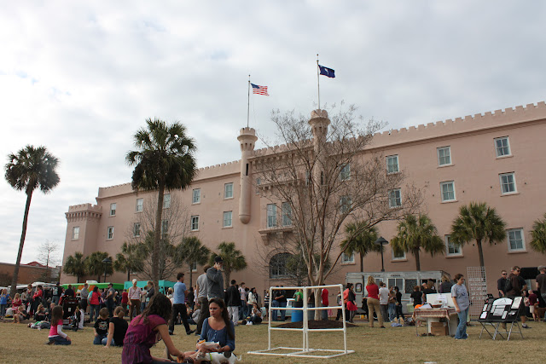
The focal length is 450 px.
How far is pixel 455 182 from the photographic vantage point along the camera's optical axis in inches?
1173

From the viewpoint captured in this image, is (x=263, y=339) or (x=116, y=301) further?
(x=116, y=301)

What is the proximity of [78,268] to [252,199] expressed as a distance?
1980 cm

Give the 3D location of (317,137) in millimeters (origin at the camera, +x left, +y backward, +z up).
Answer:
(-1864, -18891, 1846)

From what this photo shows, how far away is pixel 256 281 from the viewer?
35812mm

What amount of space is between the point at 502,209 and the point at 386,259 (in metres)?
7.95

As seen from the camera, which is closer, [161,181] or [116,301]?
[116,301]

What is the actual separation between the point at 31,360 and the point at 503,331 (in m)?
12.0

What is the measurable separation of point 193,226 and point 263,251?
8655 millimetres

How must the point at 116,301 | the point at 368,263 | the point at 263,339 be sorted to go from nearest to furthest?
1. the point at 263,339
2. the point at 116,301
3. the point at 368,263

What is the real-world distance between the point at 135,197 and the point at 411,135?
27499 millimetres

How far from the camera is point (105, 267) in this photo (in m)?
40.8

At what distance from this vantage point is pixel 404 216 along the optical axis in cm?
1711

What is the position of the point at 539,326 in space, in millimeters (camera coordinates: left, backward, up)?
(-8271, -14086, -4473)

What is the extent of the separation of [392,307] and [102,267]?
104 ft

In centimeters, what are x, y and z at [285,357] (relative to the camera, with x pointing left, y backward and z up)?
(-22, -795, -308)

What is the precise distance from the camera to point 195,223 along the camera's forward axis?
1620 inches

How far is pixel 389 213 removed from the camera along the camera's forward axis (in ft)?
54.4

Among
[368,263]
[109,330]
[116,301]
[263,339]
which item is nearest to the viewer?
[109,330]

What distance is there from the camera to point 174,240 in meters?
38.7

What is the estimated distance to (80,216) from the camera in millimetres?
47438

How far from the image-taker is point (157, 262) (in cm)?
2305

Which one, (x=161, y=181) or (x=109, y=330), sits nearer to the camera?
(x=109, y=330)
